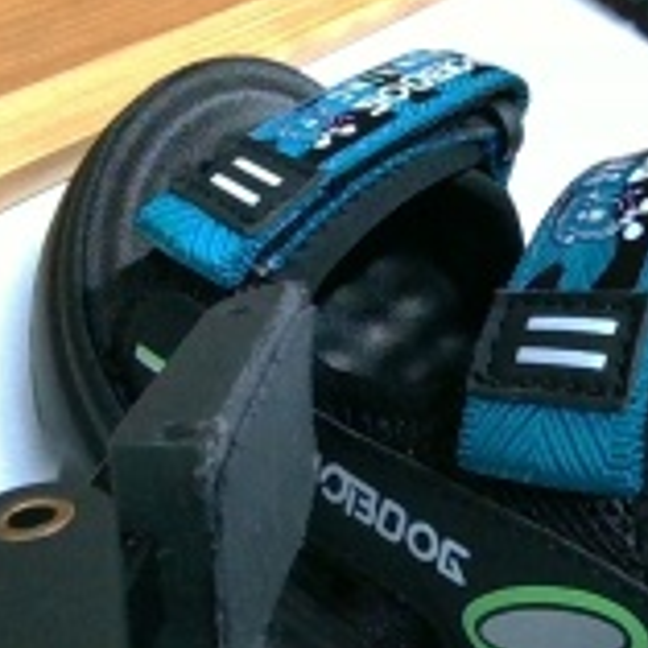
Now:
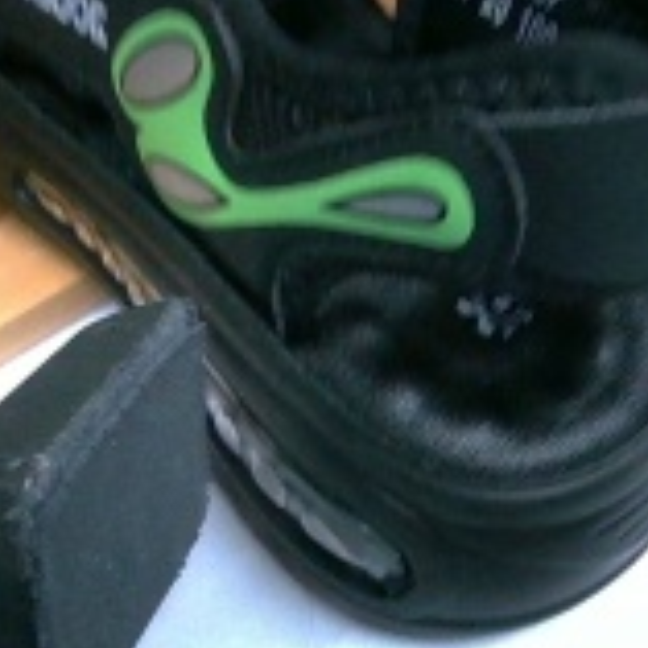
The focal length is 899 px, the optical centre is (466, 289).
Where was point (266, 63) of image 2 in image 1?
moved
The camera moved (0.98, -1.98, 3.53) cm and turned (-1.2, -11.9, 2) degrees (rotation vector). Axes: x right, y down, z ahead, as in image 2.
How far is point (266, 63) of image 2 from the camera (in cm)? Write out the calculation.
Match in image 1: it moved, so can't triangulate
Depth ~ 10.9 cm
